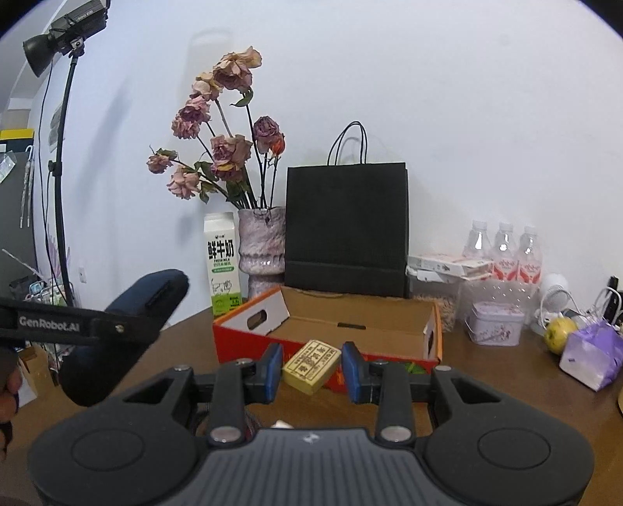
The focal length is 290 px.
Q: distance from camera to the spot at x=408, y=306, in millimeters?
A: about 528 mm
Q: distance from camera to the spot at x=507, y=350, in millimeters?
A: about 439 mm
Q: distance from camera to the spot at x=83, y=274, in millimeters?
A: about 1234 mm
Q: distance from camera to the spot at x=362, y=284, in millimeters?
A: about 562 mm
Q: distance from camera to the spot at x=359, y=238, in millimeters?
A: about 547 mm
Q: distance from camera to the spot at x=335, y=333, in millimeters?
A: about 553 mm
